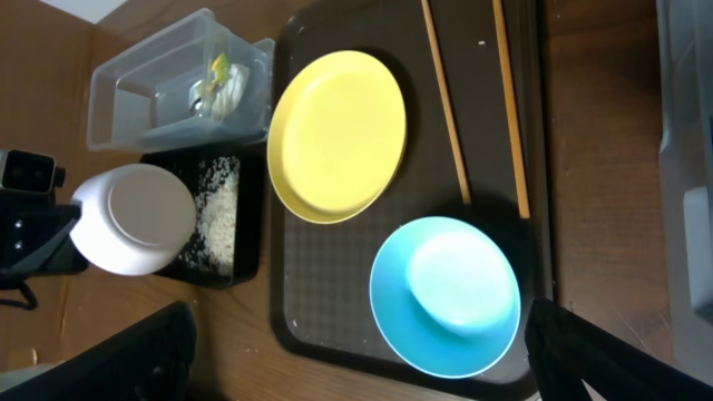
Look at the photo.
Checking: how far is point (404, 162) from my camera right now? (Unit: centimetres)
35.1
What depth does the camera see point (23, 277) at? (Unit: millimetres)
352
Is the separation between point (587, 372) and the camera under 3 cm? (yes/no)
No.
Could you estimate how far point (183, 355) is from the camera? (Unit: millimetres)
89
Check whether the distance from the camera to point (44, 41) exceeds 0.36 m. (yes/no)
Yes.
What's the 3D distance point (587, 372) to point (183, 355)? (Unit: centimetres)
9.0
